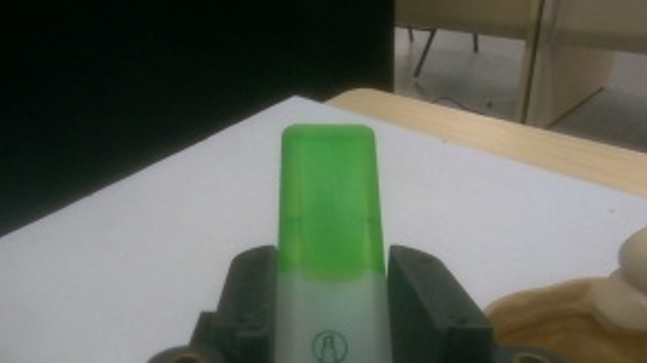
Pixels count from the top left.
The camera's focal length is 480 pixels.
### Please report the distance between the lens and the bright green cap. Report lengths in centimetres. Roughly is fine. Spell it out.
Nine centimetres

### Estimate the bright green cap's real width, not how big it looks in the image. Report lengths in centimetres. Roughly is fine. Spell it out.
Two centimetres

